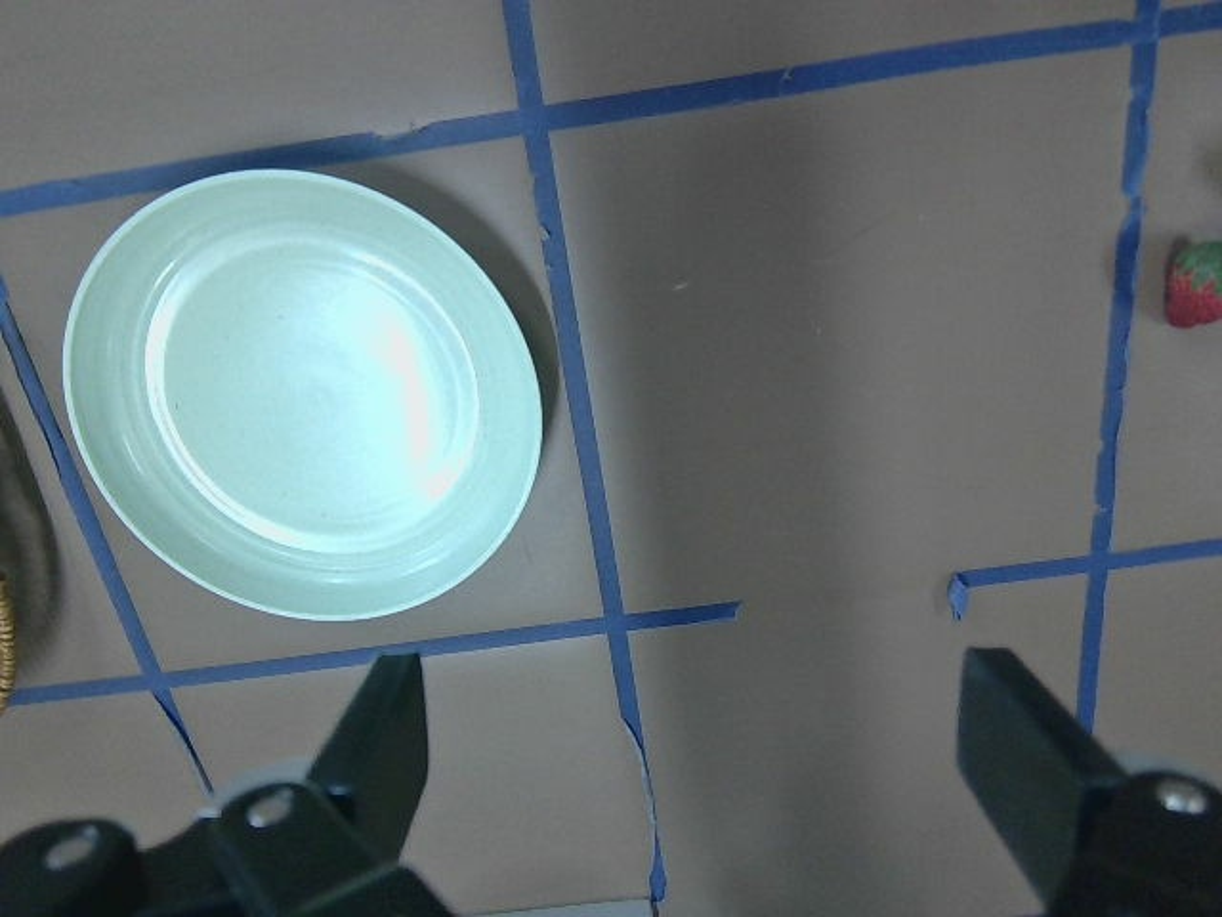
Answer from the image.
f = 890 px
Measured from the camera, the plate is 38.7 cm away.
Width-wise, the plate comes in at 19.6 cm.
